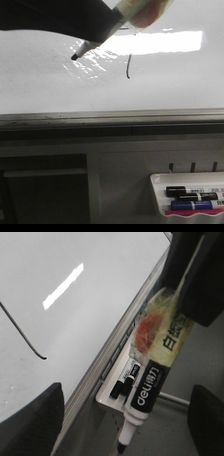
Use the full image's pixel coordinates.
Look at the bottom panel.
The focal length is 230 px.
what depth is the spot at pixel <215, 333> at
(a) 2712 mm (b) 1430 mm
(b) 1430 mm
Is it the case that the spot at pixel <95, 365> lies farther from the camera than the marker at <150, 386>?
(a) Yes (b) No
(a) Yes
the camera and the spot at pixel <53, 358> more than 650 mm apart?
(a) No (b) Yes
(a) No
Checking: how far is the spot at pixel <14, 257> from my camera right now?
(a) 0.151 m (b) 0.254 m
(b) 0.254 m
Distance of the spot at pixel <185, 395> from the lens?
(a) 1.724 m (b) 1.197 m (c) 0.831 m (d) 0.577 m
(b) 1.197 m
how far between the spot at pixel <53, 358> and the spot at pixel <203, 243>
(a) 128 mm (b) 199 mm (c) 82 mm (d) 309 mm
(b) 199 mm
